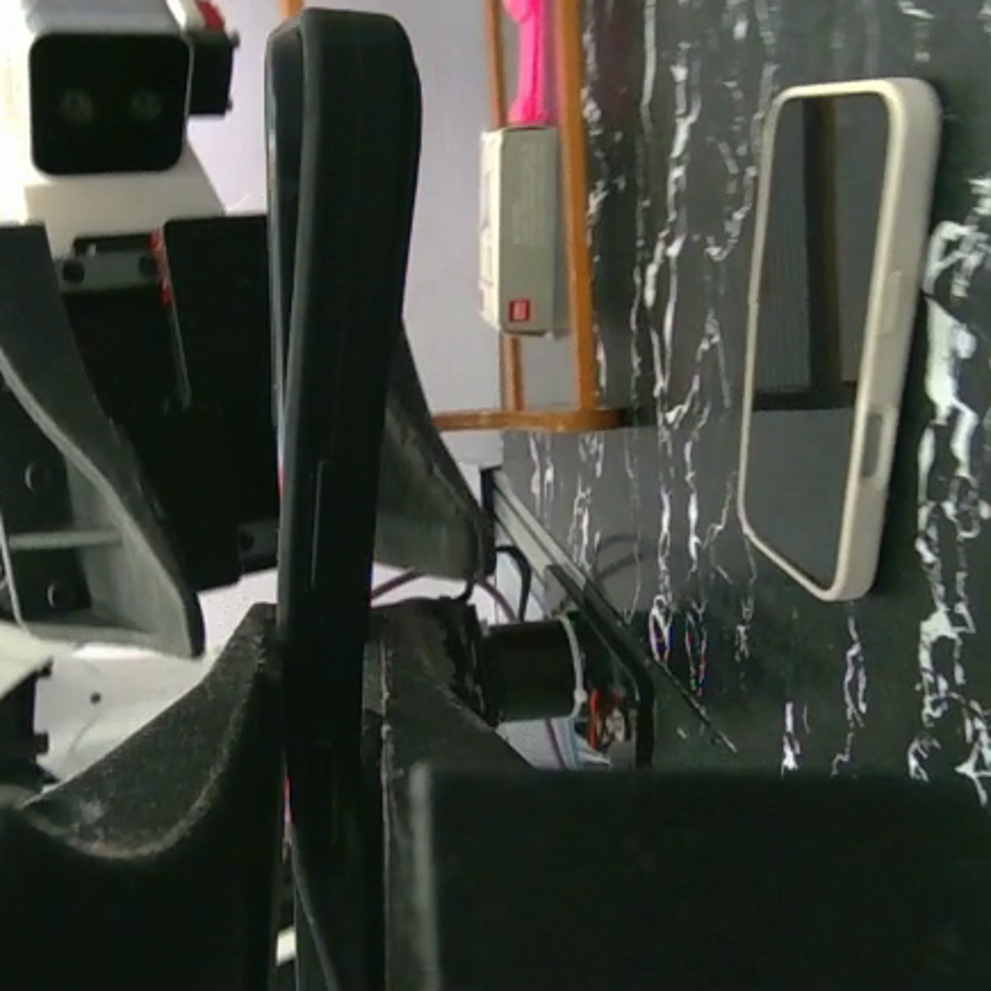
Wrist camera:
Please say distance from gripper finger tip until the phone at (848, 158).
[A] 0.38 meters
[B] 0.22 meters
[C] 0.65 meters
[B]

